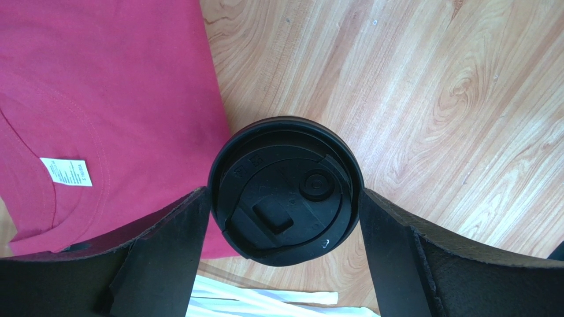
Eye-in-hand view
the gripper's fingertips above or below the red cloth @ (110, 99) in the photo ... Below.
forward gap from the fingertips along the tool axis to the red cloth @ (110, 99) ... 3.8 inches.
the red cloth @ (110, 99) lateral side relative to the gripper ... Left.
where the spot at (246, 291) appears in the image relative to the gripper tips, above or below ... Below.
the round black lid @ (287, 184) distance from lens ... 5.7 inches.
